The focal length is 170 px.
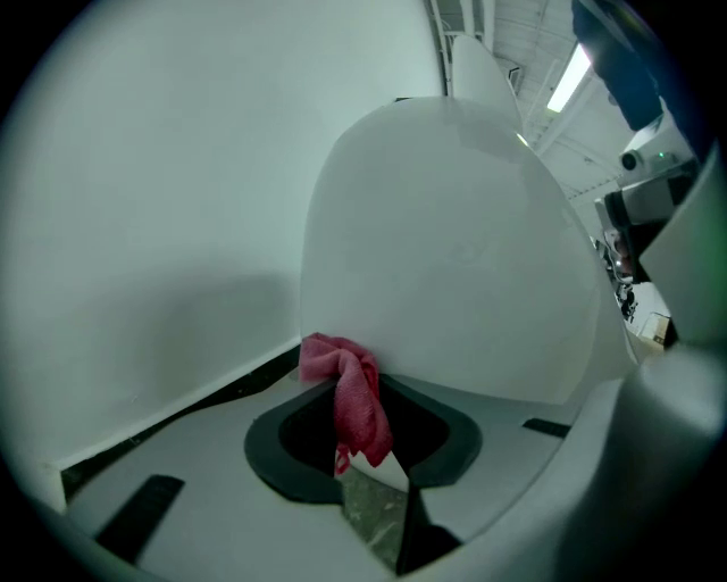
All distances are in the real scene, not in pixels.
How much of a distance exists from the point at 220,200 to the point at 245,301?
19.4cm

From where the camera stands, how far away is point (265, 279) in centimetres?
33.7

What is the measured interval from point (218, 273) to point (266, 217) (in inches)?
5.32

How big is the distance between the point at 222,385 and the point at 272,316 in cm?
19.8

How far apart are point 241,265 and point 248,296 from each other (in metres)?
0.067

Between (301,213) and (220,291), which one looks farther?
(301,213)

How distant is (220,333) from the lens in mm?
274

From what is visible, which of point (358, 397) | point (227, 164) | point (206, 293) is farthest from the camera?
point (206, 293)

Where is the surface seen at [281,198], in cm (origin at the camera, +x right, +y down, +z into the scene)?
(-15.9, -18.6, 30.2)

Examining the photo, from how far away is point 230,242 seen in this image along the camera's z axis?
0.246 meters

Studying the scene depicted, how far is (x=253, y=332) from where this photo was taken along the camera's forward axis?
0.348 meters

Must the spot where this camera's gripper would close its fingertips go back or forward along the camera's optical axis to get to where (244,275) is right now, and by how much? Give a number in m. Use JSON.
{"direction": "forward", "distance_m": 0.182}

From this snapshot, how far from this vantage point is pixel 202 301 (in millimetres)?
230

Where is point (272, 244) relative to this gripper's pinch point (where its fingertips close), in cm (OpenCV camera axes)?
(-19.1, -14.9, 21.5)

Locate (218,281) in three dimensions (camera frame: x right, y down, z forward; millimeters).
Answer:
(-246, -17, 247)

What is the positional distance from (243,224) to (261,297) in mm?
157

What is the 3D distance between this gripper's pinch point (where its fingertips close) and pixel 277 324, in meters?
0.371

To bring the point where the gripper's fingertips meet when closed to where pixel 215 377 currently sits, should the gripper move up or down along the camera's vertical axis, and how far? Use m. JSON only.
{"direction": "down", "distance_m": 0.129}

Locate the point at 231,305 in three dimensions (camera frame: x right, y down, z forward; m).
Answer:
(-0.247, 0.027, 0.283)

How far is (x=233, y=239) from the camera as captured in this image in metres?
0.249

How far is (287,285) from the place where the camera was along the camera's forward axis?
401mm

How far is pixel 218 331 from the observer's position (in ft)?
0.883

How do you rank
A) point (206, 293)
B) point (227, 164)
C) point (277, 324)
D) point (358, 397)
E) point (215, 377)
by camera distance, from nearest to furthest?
point (358, 397)
point (227, 164)
point (206, 293)
point (215, 377)
point (277, 324)

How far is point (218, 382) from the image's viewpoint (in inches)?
11.04

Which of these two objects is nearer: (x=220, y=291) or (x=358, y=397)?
(x=358, y=397)

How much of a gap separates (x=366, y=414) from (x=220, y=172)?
0.343 m
